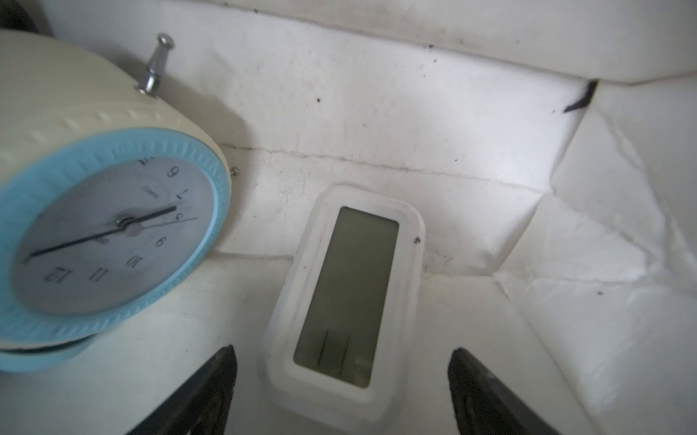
Q1. Check whether the digital display measures more than 60 millimeters from side to side.
A1. no

